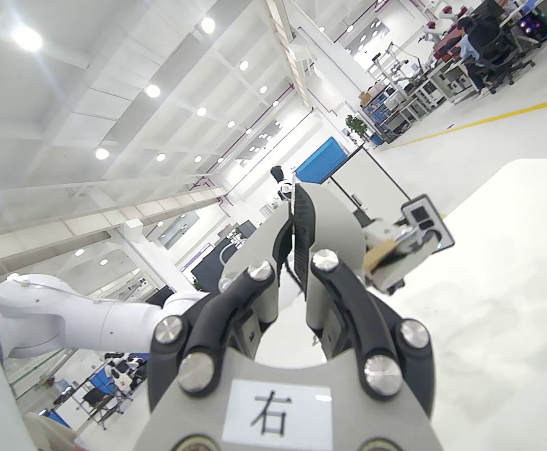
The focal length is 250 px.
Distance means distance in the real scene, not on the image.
[INFO] spatial distance the spot at (84, 335) to the spot at (328, 233): 562 mm
[INFO] farthest of the spot at (20, 268) and the spot at (12, 370): the spot at (12, 370)
[INFO] deeper of the spot at (328, 233) and the spot at (42, 297): the spot at (42, 297)
[INFO] range to the spot at (84, 335): 474 mm
[INFO] the spot at (324, 225) distance from the spot at (348, 253): 15 mm
[INFO] the spot at (324, 225) z-depth: 107 mm
[INFO] camera depth of the spot at (348, 253): 104 mm
